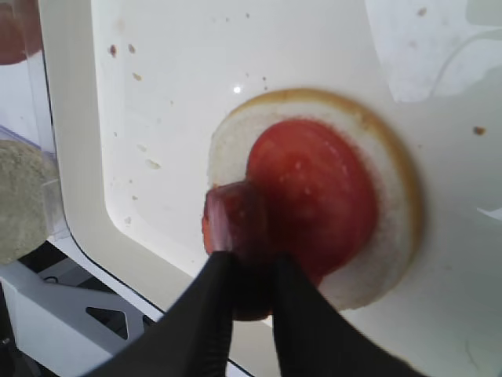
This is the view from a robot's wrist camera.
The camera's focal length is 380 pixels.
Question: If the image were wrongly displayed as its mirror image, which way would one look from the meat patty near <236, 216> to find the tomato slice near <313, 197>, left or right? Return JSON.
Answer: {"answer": "left"}

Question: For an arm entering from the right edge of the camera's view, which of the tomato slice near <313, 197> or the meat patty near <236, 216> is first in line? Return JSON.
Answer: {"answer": "the tomato slice"}

